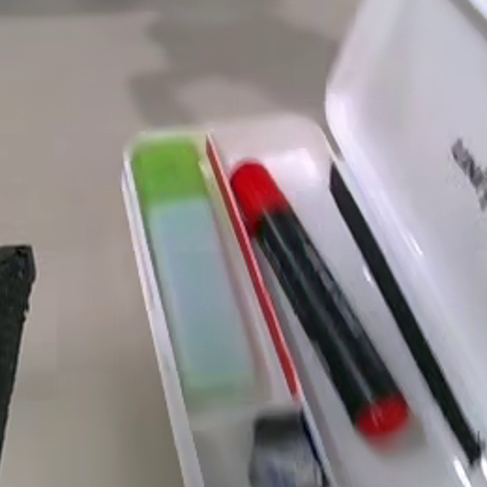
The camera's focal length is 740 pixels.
Query: Planning a pinch grasp on the marker at (371, 398): how wide is it? (Unit: mm) Just the number.
Result: 17
Query: Need depth of the marker at (371, 398) from the camera. (Unit: mm) Just the number.
Result: 226
